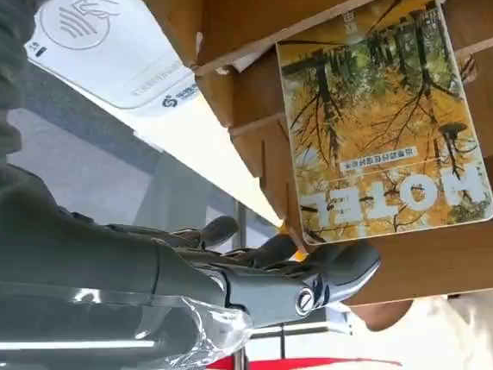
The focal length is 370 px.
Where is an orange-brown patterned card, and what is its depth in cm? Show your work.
Pixel: (390, 171)
Edges: (290, 141), (464, 98)
Apparent span = √((464 - 290)² + (141 - 98)²) = 179 px
Actual span ≈ 5.3 cm
Depth = focal length × actual span / apparent span = 370 × 5.3 / 179 = 11.0 cm
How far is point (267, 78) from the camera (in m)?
0.142
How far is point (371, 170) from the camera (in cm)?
11.2
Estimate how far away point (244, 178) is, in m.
0.366
